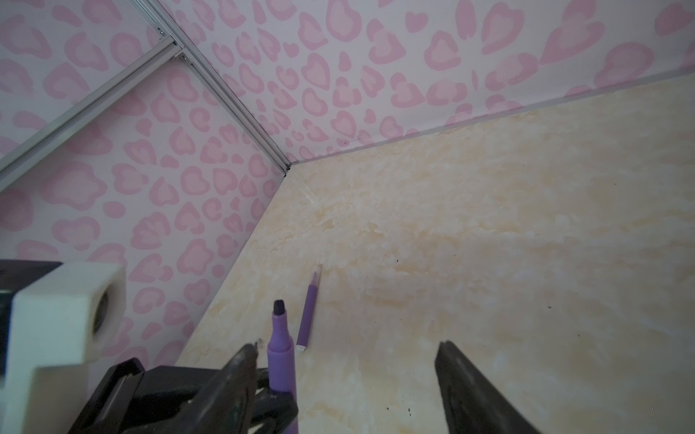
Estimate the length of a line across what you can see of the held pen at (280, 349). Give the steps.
True span ≈ 1.4 cm
Opposite edges: (267, 351), (293, 349)
Apparent span = √((293 - 267)² + (351 - 349)²) = 26 px
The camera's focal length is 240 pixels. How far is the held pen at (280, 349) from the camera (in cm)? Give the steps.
Depth = focal length × true span / apparent span = 240 × 1.4 / 26 = 12.9 cm
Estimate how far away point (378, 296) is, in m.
0.363
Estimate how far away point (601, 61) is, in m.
0.366
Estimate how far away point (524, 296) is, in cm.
27.1
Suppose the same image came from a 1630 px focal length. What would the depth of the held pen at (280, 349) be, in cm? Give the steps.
Depth = focal length × true span / apparent span = 1630 × 1.4 / 26 = 87.8 cm
